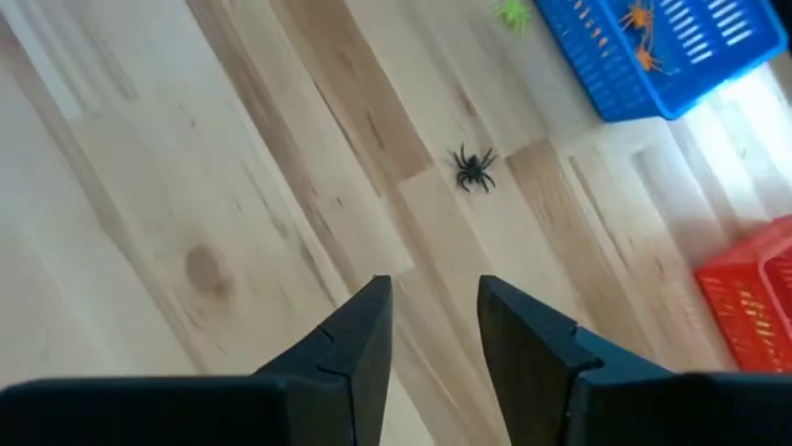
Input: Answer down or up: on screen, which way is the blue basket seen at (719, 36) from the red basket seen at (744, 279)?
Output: up
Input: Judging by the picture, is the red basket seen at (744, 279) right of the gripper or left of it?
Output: right
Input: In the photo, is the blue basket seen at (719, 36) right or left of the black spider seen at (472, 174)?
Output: right
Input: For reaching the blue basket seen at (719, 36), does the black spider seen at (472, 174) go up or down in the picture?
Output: up
